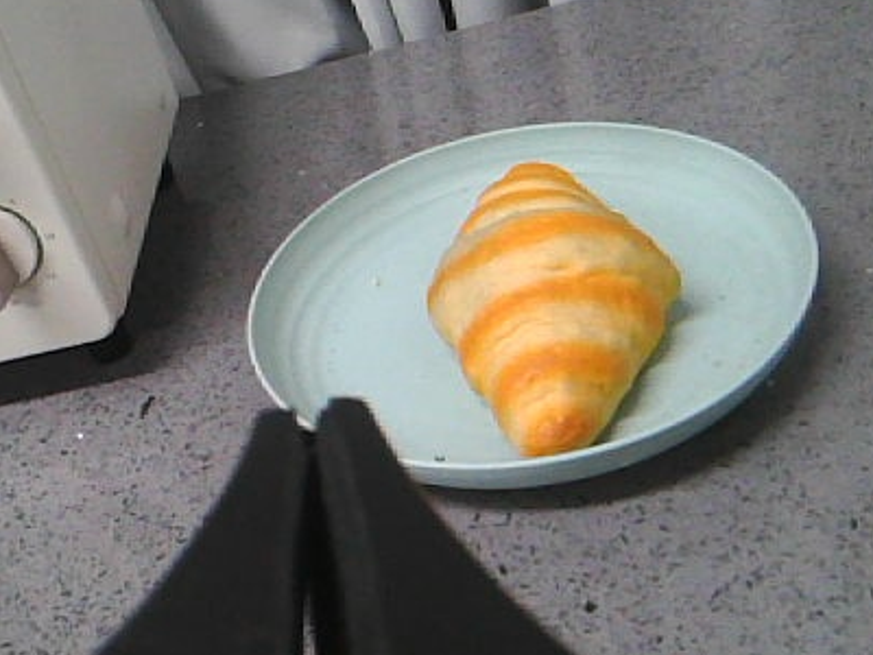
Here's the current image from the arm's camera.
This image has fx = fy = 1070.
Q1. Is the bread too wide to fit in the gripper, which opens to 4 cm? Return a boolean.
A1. True

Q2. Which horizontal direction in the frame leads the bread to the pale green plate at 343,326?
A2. Left.

